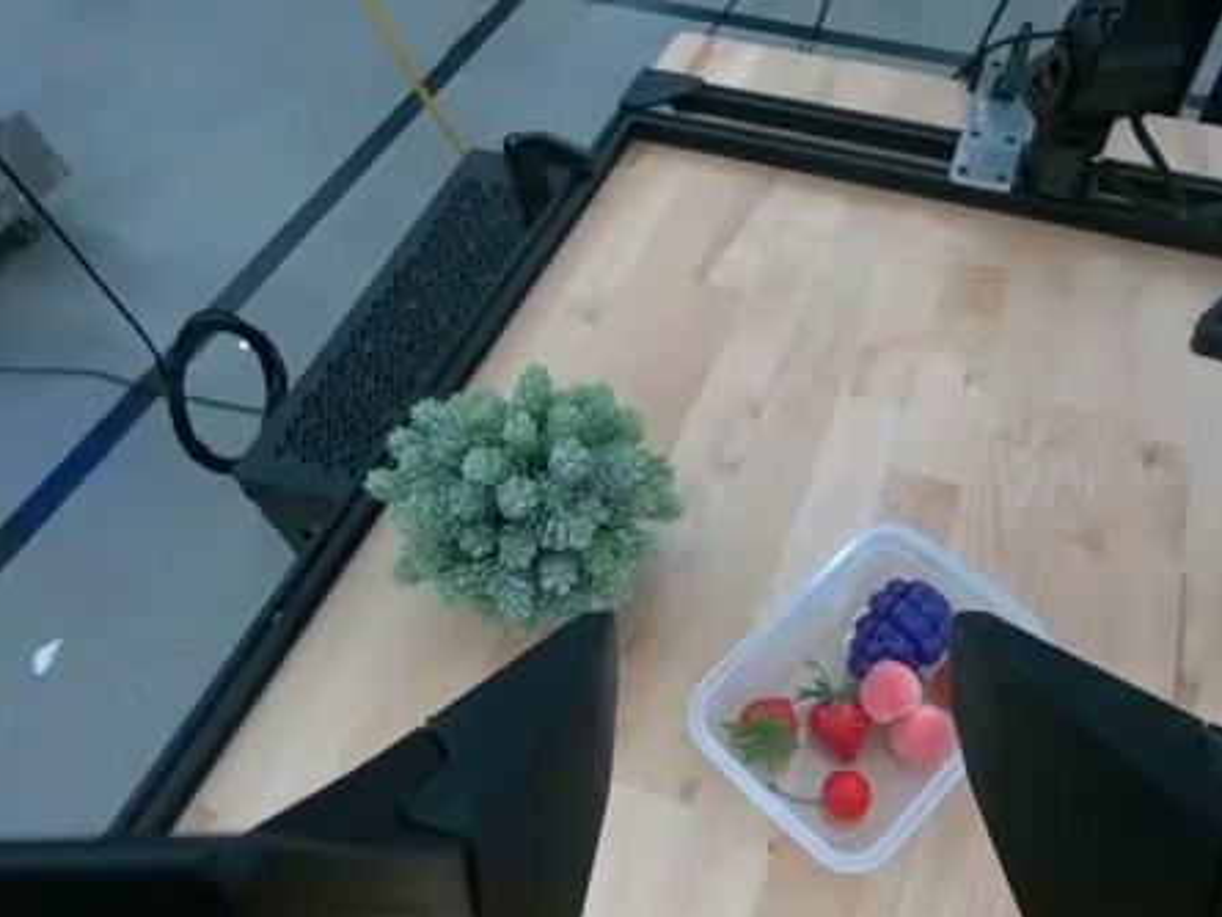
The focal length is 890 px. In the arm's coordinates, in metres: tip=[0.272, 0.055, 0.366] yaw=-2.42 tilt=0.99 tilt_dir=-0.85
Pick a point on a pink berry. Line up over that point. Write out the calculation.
Pink berry: at (887, 687)
Going straight down, the gripper lands: below the image
Gap right in the image ≈ 0.082 m
Gap up in the image ≈ 0.155 m
Image right, in the arm's axes = (cos(yaw), sin(yaw)) = (cos(-2.42), sin(-2.42)) = (-0.751, -0.661)
Image up, in the arm's axes = (-sin(yaw), cos(yaw)) = (0.661, -0.751)
Move = gap right × image right + gap up × image up = 0.082 × (-0.751, -0.661) + 0.155 × (0.661, -0.751) = (0.041, -0.171) m
New position = tip + move = (0.272, 0.055) + (0.041, -0.171) = (0.313, -0.116) m
Distance to move = √(0.041² + (-0.171)²) = 0.176 m
Lined up before the move (within 0.02 m)? 0.176 ≥ 0.02, so no
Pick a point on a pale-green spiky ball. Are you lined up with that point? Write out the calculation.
Pale-green spiky ball: at (527, 491)
Going straight down, the gripper lands: below the image
Gap right in the image ≈ -0.098 m
Gap up in the image ≈ 0.207 m
Image right, in the arm's axes = (cos(yaw), sin(yaw)) = (cos(-2.42), sin(-2.42)) = (-0.751, -0.661)
Image up, in the arm's axes = (-sin(yaw), cos(yaw)) = (0.661, -0.751)
Move = gap right × image right + gap up × image up = -0.098 × (-0.751, -0.661) + 0.207 × (0.661, -0.751) = (0.210, -0.091) m
New position = tip + move = (0.272, 0.055) + (0.210, -0.091) = (0.482, -0.036) m
Distance to move = √(0.210² + (-0.091)²) = 0.229 m
Lined up (within 0.02 m)? 0.229 ≥ 0.02, so no
